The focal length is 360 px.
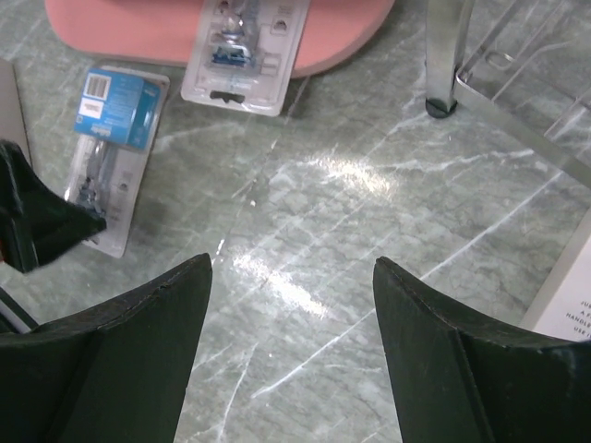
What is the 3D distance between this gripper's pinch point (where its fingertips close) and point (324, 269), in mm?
163

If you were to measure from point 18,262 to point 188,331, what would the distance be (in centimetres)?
23.6

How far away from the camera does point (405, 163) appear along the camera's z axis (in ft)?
0.956

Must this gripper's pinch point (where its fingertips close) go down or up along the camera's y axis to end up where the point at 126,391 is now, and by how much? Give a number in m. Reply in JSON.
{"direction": "down", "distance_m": 0.020}

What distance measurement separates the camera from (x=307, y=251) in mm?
314

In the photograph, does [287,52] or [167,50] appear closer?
[287,52]

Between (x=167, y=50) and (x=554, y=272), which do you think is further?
(x=167, y=50)

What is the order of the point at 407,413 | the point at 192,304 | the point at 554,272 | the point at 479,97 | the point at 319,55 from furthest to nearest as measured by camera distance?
the point at 319,55 > the point at 554,272 > the point at 479,97 > the point at 192,304 > the point at 407,413

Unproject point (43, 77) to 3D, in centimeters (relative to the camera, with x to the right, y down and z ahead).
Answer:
(-31.8, -17.4, 44.2)

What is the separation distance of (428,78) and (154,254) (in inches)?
11.69

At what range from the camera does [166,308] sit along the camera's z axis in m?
0.102

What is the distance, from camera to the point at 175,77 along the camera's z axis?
0.374 m

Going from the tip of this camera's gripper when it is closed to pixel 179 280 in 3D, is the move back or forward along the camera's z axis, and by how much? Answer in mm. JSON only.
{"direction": "back", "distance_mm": 36}

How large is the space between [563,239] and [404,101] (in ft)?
0.508

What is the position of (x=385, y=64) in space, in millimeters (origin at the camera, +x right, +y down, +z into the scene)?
(70, -130, 301)

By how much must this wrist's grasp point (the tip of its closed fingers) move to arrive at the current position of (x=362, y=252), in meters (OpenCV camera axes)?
(0.055, 0.009, 0.149)

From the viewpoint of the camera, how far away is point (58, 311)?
411 mm

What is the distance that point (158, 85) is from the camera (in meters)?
0.380

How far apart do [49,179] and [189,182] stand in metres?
0.202

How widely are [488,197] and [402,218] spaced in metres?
0.064

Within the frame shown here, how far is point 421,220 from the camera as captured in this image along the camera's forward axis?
0.933ft

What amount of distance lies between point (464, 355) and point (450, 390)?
0.011 metres

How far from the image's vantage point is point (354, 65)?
12.22 inches

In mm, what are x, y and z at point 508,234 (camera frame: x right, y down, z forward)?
(151, 11, 263)

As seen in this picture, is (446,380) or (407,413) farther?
(407,413)

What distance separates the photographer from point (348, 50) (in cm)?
28.9

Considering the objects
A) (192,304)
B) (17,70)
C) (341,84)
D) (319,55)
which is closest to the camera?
(192,304)
